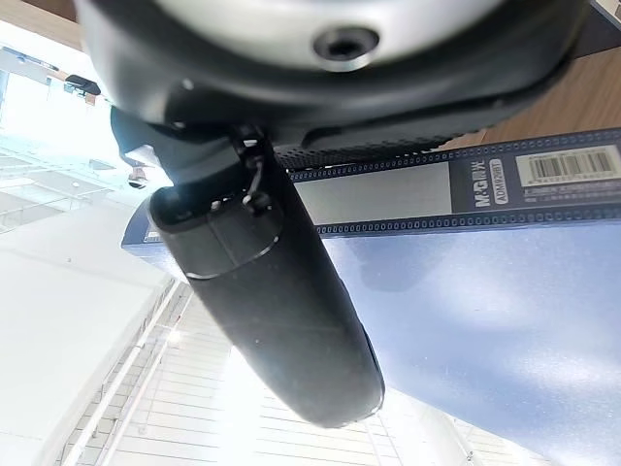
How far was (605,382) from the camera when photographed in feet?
0.48

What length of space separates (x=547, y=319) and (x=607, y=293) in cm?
2.4

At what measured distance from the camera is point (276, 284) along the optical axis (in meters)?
0.07

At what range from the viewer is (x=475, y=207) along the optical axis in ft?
0.34

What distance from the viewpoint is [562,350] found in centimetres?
13.7

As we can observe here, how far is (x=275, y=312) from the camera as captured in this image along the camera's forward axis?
68mm

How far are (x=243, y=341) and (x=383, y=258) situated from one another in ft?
0.23

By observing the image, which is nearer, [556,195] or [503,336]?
[556,195]

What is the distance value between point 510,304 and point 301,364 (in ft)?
0.32

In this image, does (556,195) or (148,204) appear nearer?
(148,204)

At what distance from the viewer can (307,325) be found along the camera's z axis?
0.233 ft

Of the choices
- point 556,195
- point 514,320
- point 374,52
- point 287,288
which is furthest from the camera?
point 514,320

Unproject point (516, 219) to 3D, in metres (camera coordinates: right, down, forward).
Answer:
(0.070, -0.007, 0.099)

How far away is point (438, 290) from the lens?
0.416ft

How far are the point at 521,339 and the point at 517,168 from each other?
0.274 feet

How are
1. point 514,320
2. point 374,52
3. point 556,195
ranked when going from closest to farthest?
point 374,52 < point 556,195 < point 514,320

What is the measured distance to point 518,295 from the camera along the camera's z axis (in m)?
0.12

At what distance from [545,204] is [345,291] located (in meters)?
0.08

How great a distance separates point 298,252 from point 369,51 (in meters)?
0.04

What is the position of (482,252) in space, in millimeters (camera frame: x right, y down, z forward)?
(64, 4, 108)

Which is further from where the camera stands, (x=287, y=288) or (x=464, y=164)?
(x=464, y=164)

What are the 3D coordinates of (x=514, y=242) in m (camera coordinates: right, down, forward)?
(0.071, 0.000, 0.102)

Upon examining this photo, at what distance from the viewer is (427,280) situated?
0.405 ft
